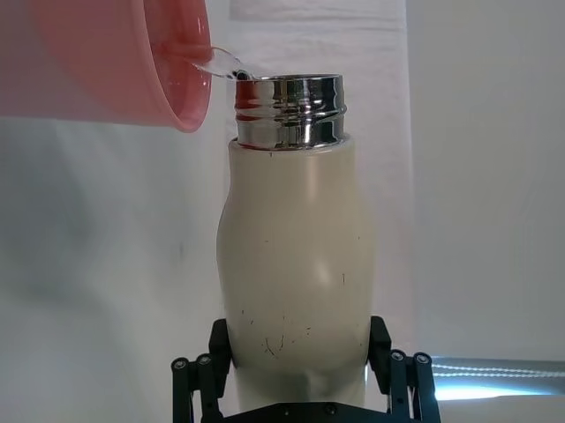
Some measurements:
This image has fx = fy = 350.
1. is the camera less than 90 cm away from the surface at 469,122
yes
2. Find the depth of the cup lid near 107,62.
Somewhere near 9.6 cm.
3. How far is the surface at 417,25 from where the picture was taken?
Close to 60.8 cm.
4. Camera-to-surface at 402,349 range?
About 53.2 cm from the camera.
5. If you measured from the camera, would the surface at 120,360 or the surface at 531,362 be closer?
The surface at 120,360 is closest.
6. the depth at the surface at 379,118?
That's 57.6 cm.
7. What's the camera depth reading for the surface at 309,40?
It's about 59.7 cm away.
